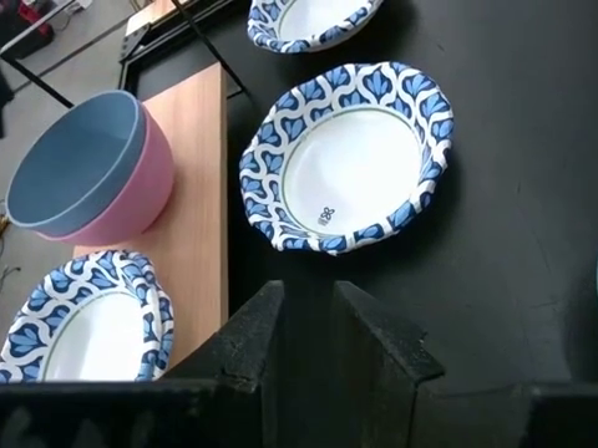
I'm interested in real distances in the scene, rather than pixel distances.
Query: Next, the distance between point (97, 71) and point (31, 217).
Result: 290.8 centimeters or so.
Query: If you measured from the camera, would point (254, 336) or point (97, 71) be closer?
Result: Point (254, 336).
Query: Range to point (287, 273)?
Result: The depth is 35.2 centimeters.
